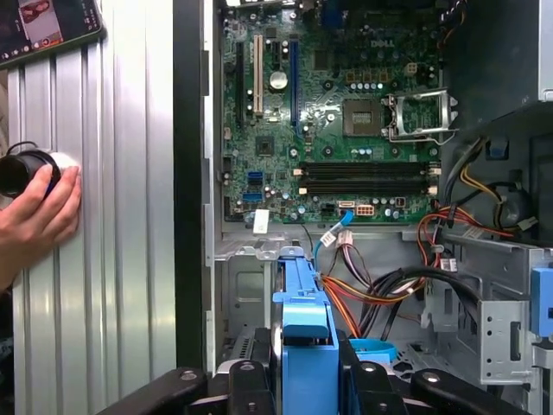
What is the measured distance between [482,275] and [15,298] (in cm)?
52.2

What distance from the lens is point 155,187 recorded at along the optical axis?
0.413 metres

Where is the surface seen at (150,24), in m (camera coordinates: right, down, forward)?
(-0.152, -0.227, 0.409)

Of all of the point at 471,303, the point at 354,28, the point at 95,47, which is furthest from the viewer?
the point at 95,47

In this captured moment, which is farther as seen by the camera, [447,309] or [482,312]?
[447,309]

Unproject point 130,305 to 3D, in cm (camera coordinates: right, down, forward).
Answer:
(-18.0, 11.5, 41.7)

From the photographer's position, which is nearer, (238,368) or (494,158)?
(238,368)

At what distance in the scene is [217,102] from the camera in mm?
378

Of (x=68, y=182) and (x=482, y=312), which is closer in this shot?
(x=482, y=312)

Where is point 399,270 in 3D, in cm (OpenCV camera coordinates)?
(12.3, 5.8, 34.2)

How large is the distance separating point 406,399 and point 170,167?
1.208ft

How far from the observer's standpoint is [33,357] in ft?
1.385

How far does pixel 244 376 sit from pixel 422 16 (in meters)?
0.418

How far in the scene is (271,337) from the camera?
0.136 m

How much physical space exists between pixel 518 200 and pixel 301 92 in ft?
0.907

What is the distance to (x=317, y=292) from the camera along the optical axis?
0.521 ft

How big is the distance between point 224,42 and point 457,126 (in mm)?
272

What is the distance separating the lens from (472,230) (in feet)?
1.132

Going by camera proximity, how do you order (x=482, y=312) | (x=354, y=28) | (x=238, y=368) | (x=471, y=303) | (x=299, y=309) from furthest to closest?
1. (x=354, y=28)
2. (x=471, y=303)
3. (x=482, y=312)
4. (x=299, y=309)
5. (x=238, y=368)

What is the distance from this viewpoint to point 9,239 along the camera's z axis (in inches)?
14.24

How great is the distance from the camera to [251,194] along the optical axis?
1.261 feet

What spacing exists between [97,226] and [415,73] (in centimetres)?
41.4

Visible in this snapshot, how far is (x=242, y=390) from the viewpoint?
94mm
